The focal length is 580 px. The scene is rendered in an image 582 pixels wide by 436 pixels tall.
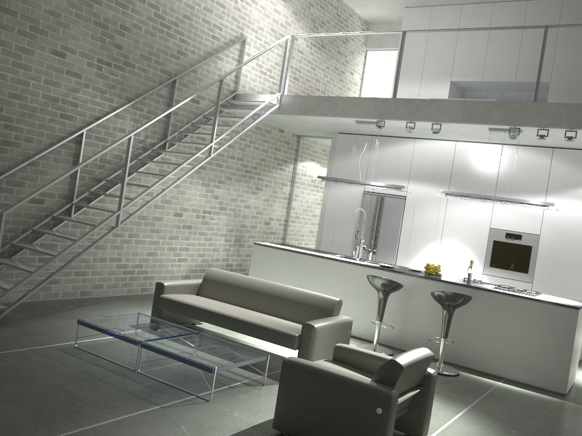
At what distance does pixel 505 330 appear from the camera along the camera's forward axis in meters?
6.81

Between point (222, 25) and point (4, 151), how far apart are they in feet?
13.6

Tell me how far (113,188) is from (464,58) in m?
7.28

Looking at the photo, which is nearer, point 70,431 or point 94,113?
point 70,431

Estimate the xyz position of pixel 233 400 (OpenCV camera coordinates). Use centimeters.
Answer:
(-46, 145, 468)

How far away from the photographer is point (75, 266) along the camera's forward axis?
7409mm

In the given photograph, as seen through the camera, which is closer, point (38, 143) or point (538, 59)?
point (38, 143)

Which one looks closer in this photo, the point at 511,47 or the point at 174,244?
the point at 174,244

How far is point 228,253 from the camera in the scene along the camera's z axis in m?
10.1

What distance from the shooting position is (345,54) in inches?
494

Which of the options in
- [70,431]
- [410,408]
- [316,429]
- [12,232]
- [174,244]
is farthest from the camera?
[174,244]

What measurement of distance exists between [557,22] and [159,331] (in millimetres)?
9066

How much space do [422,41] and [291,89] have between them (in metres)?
2.97

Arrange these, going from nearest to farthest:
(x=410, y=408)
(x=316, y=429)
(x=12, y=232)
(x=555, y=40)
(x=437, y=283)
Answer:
(x=316, y=429) → (x=410, y=408) → (x=12, y=232) → (x=437, y=283) → (x=555, y=40)

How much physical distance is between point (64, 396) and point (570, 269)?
6843 mm

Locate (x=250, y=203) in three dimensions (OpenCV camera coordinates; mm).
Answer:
(-719, -254, 10417)

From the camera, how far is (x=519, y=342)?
673 cm

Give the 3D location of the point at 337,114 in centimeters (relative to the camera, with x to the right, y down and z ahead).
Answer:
(68, -152, 859)

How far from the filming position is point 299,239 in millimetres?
11296

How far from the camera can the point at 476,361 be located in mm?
6964

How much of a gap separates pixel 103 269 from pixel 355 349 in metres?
4.33

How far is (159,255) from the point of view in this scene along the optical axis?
28.4 feet

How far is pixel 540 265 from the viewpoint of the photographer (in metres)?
8.42
